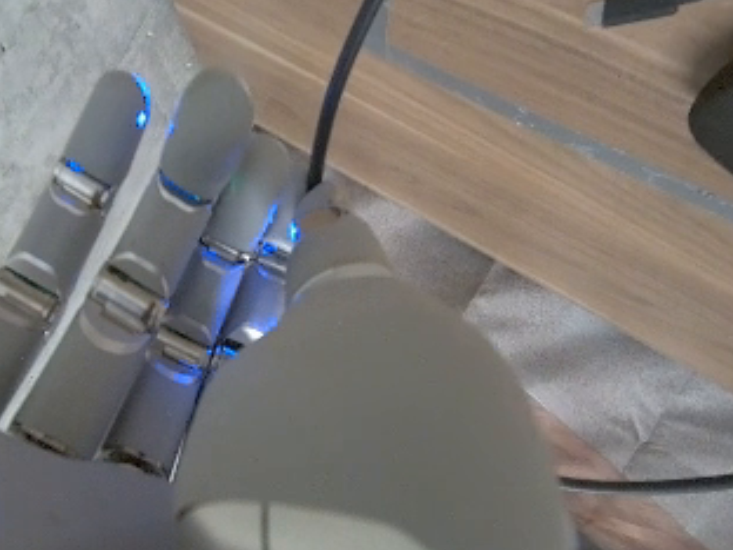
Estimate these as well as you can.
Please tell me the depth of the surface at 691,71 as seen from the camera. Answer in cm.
I'd estimate 31.6 cm.
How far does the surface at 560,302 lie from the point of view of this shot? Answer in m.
0.644 m from the camera.
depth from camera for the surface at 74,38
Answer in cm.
The camera is 42.0 cm from the surface at 74,38.
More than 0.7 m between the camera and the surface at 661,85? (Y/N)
N
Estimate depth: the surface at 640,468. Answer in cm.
Depth: 62.6 cm.
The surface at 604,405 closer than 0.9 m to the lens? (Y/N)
Y
